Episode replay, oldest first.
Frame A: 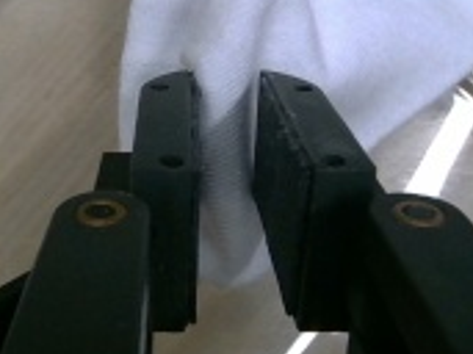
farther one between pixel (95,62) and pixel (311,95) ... Pixel (95,62)
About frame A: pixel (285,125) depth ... 89 millimeters
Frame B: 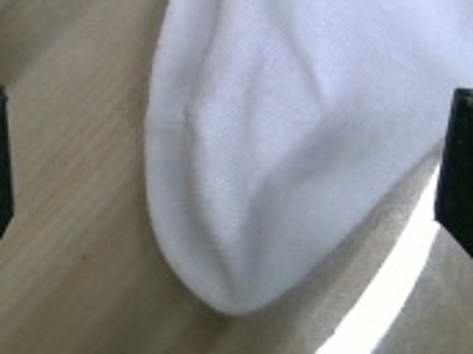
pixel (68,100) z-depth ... 139 millimeters
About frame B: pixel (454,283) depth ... 152 millimeters
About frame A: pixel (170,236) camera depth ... 79 millimeters
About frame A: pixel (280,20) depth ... 104 millimeters
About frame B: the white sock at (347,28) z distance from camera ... 139 millimeters
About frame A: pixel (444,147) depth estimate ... 139 millimeters
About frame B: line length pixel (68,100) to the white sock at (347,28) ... 68 millimeters
